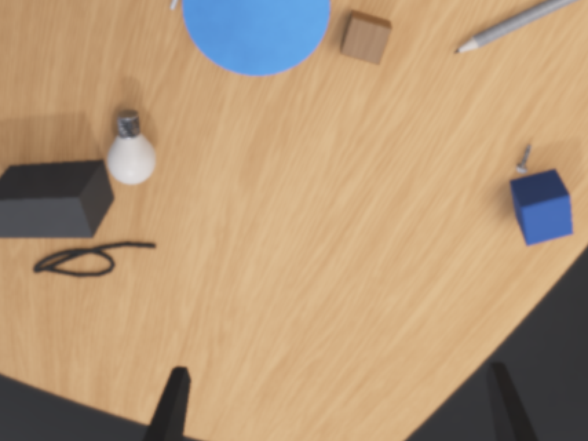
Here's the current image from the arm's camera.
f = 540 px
Input: Would the pen located at (540, 10) be more than 30 inches from the camera in this shot?
A: Yes
B: No
Output: B: No
Input: Would the bolt located at (522, 164) be more than 10 inches from the camera in this shot?
A: No
B: Yes
Output: B: Yes
Input: Would the block located at (365, 37) be more than 10 inches from the camera in this shot?
A: Yes
B: No
Output: A: Yes
Input: Would the bulb located at (131, 150) be more than 33 inches from the camera in this shot?
A: Yes
B: No
Output: B: No
